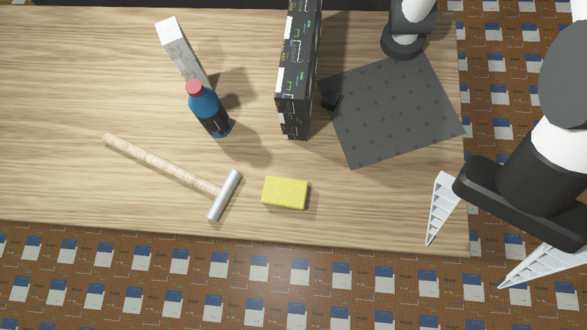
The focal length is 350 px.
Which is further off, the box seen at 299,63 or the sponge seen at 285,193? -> the sponge
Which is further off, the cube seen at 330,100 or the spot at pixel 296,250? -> the spot at pixel 296,250
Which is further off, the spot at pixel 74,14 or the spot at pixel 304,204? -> the spot at pixel 74,14
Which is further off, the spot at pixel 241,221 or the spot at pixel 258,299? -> the spot at pixel 258,299
